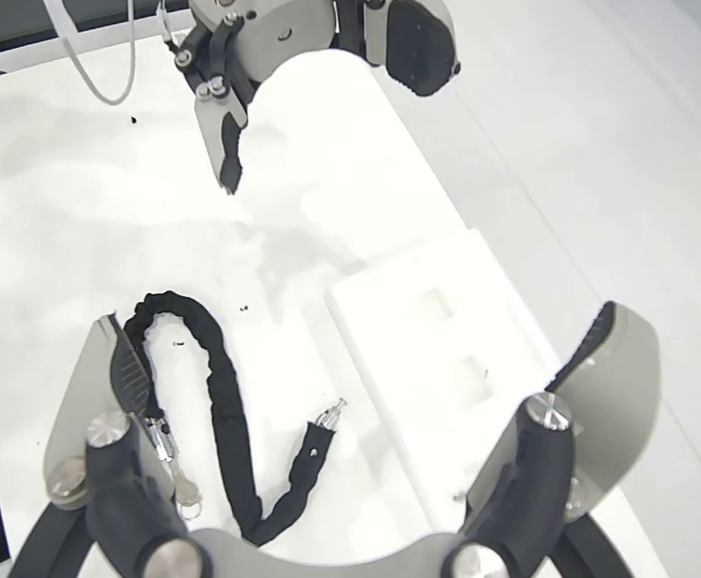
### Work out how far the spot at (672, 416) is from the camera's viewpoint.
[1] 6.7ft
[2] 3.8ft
[2]

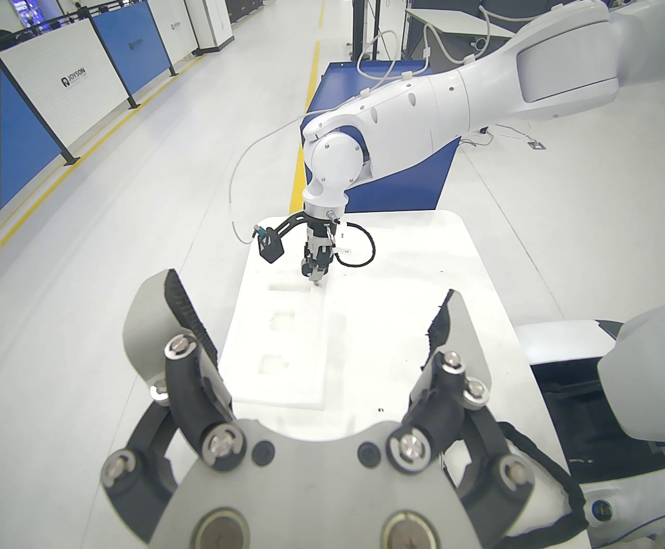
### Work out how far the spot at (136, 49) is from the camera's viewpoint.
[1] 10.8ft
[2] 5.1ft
[1]

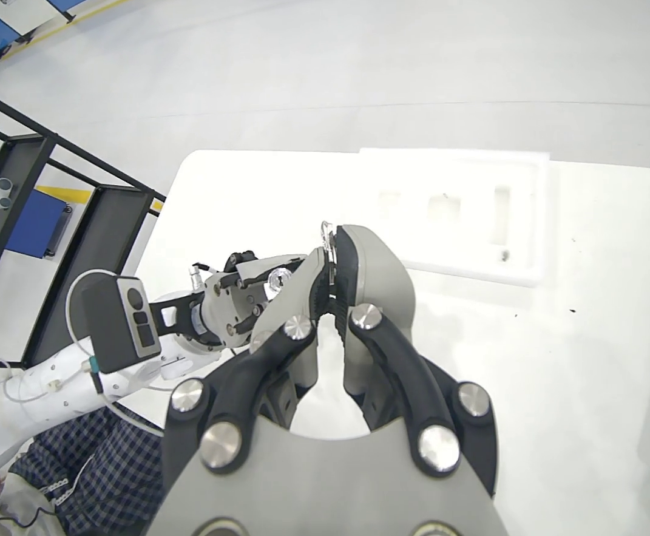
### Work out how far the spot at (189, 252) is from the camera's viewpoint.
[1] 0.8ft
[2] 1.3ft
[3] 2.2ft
[3]

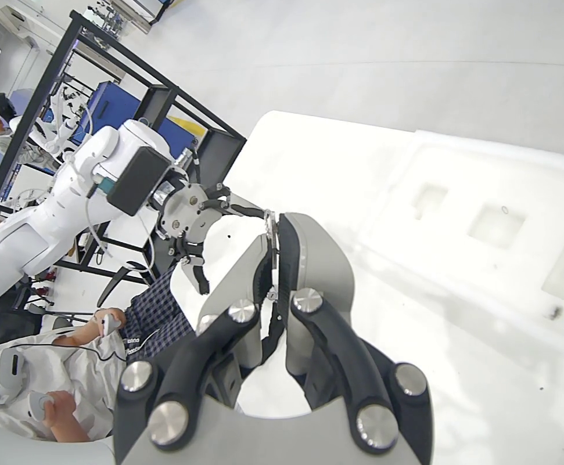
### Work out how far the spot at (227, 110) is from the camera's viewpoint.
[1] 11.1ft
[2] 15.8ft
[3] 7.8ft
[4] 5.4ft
[3]

